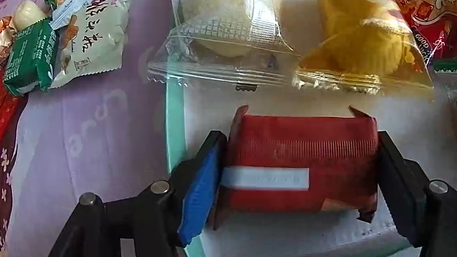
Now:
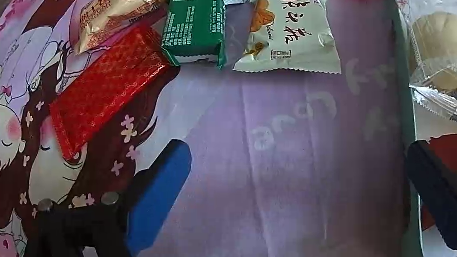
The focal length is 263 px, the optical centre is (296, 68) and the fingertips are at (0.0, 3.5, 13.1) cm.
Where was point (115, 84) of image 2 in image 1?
out of view
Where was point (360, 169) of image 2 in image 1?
[149, 161]
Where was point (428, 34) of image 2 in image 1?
[186, 1]
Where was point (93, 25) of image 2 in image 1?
out of view
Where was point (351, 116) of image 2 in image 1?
[142, 107]
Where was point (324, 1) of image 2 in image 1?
[125, 0]
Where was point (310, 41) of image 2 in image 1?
[103, 43]
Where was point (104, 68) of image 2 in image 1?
out of view
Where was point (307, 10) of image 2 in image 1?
[103, 15]
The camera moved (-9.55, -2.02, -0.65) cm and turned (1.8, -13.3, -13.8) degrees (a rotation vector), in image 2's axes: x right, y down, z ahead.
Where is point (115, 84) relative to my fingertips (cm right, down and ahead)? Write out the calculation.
Match in image 1: out of view, so can't triangulate
Estimated depth ≈ 15.8 cm
Right of the camera ≈ -13.1 cm
Down from the camera ≈ 1.1 cm
From the fingertips = (right, down, depth) − fingertips = (-13.1, 1.1, 15.8) − (0.0, 3.5, 13.1) = (-13.1, -2.4, 2.7) cm
Is that point where the fingertips would close? no
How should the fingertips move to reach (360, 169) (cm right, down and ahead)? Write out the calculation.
Match in image 1: (149, 161)
Lens distortion: too large to triangulate
Estimated depth ≈ 14.0 cm
Right of the camera ≈ 3.7 cm
Down from the camera ≈ 5.8 cm
From the fingertips = (right, down, depth) − fingertips = (3.7, 5.8, 14.0) − (0.0, 3.5, 13.1) = (3.7, 2.3, 0.9) cm
Is that point where the fingertips would close? no
